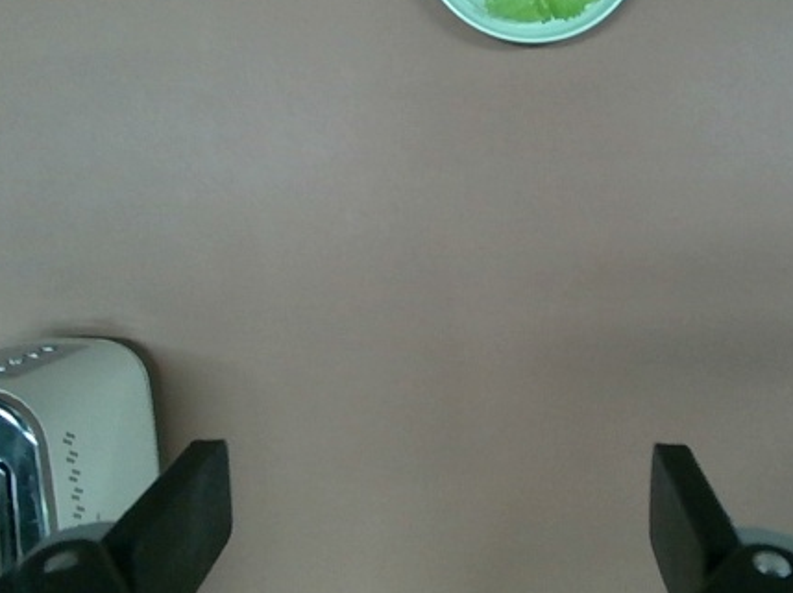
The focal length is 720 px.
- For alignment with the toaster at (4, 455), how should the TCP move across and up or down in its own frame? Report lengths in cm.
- Left 29.7 cm / down 11.5 cm
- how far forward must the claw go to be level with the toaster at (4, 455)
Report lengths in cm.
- About 27.9 cm
